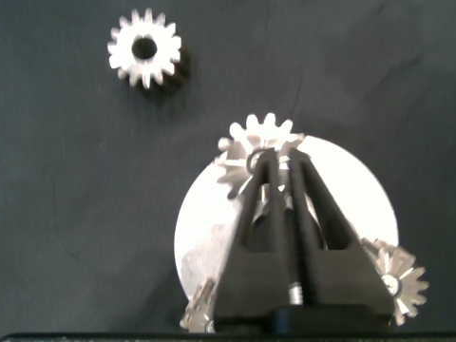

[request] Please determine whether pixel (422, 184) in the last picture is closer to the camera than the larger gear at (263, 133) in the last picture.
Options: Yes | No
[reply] No
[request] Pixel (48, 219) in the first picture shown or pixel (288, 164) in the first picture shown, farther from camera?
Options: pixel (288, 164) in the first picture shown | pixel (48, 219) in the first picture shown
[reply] pixel (48, 219) in the first picture shown
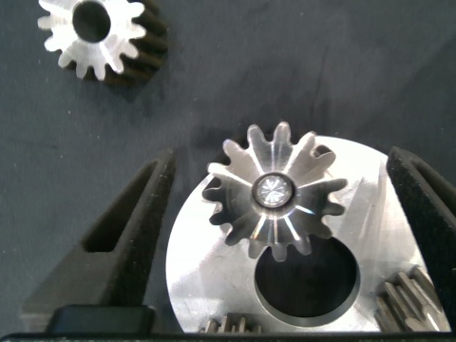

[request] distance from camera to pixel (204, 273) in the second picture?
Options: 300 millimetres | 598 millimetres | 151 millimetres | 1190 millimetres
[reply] 151 millimetres
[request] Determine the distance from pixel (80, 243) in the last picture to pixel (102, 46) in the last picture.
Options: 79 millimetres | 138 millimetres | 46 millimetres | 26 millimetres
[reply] 79 millimetres
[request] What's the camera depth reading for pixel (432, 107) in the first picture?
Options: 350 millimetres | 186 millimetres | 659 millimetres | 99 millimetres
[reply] 186 millimetres
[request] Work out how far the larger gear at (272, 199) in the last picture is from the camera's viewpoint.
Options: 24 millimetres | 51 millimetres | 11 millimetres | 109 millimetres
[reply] 109 millimetres
